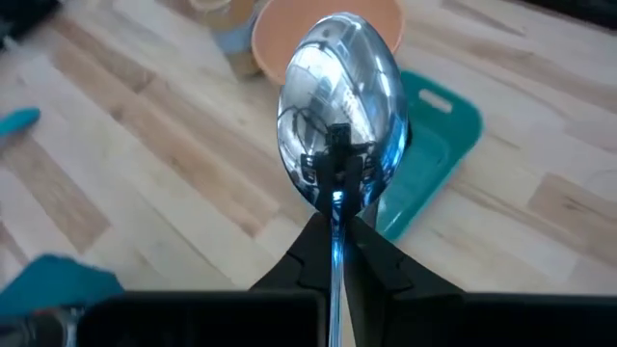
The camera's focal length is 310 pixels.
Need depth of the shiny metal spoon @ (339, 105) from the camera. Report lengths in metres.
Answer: 0.088 m
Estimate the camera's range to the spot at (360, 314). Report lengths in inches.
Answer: 3.0 in
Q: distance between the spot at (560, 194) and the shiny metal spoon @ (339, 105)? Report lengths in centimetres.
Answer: 29.3 cm
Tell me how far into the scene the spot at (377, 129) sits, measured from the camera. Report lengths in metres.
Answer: 0.090 m
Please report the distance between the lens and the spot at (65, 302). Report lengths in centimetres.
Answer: 25.7 cm
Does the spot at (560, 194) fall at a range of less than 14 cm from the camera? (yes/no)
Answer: no
